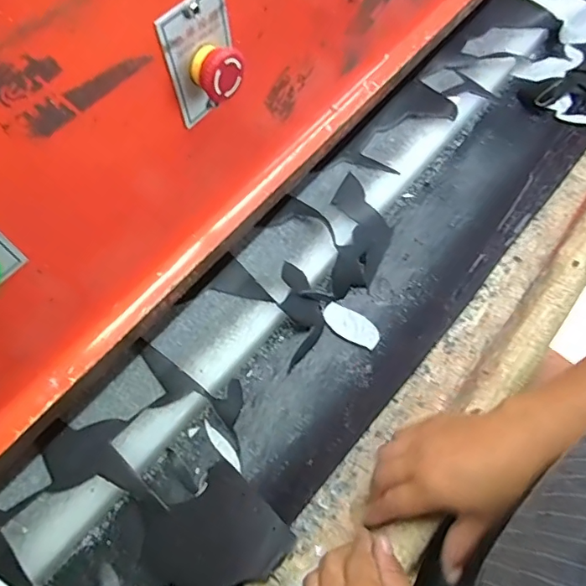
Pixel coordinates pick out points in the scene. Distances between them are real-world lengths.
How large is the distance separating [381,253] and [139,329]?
27.9 centimetres

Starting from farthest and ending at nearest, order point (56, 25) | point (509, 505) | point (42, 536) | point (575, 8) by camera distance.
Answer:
point (575, 8)
point (42, 536)
point (509, 505)
point (56, 25)

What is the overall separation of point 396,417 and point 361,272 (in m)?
0.169

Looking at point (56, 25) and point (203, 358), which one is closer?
point (56, 25)

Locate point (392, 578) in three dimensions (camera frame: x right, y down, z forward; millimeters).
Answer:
(74, 210, 355)

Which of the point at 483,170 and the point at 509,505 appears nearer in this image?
the point at 509,505

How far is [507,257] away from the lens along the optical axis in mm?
545

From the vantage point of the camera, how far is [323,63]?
0.482m

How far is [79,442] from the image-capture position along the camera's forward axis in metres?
0.447

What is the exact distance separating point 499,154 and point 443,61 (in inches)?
6.16

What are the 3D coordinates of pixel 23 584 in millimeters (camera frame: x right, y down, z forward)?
(-224, 242, 399)

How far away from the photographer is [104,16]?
27.3 centimetres

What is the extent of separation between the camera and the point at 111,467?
0.437 m

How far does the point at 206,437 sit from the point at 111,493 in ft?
0.318

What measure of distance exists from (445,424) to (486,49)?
21.63 inches

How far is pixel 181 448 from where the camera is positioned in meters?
0.476

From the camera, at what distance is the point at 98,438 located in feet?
1.469

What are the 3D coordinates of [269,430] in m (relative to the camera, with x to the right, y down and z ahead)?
(-0.024, 0.138, 0.483)

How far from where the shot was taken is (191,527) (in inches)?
17.11

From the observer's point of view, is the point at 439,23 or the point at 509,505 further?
the point at 439,23

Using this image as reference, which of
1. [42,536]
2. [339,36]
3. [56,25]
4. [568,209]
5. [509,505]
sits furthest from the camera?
[568,209]

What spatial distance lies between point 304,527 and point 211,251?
0.272 metres

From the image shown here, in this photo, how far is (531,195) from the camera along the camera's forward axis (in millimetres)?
574
